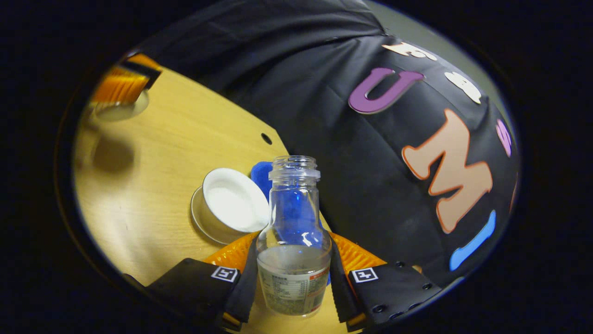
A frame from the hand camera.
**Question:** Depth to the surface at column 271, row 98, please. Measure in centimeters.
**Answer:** 68.8 cm

